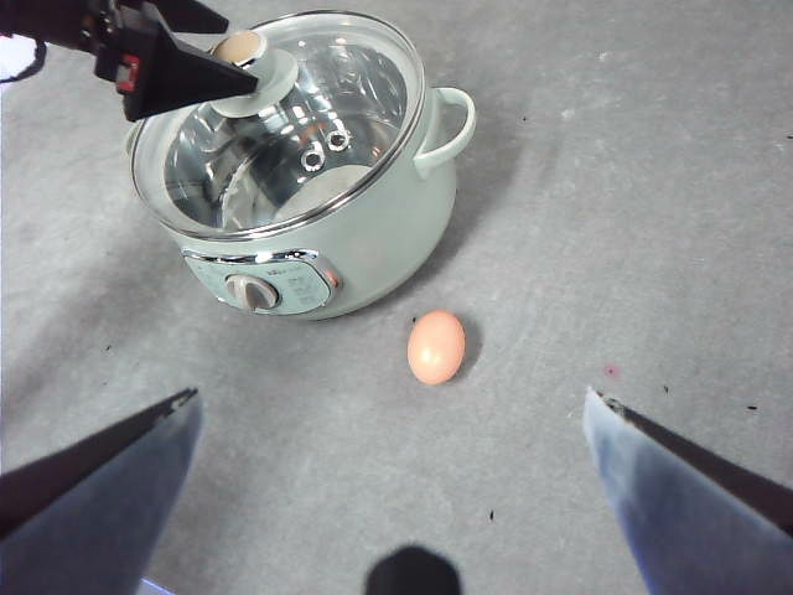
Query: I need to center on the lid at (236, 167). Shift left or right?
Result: Left
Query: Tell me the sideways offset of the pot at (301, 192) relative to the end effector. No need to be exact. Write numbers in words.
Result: Ninety-nine millimetres to the left
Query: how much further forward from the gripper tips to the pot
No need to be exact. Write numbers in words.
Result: Four hundred eighteen millimetres
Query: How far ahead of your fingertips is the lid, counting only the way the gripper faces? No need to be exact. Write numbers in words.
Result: Three hundred ninety-two millimetres
